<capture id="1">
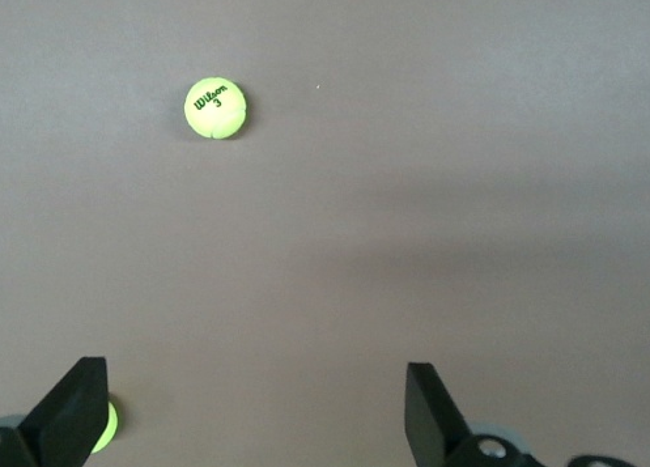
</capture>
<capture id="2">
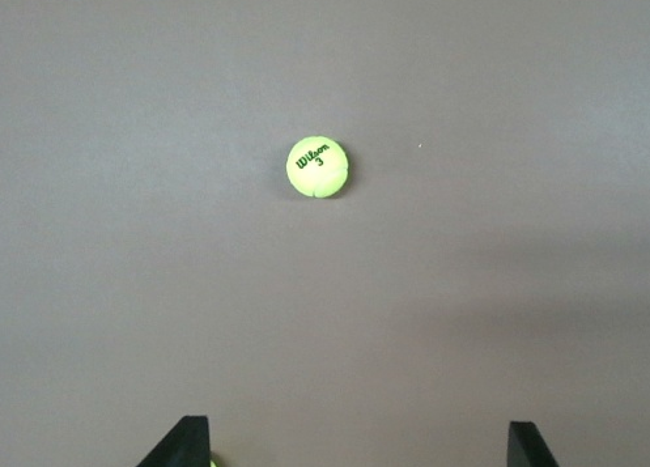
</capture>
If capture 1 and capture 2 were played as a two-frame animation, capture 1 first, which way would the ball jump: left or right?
right
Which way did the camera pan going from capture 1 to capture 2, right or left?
left
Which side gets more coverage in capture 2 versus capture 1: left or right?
left
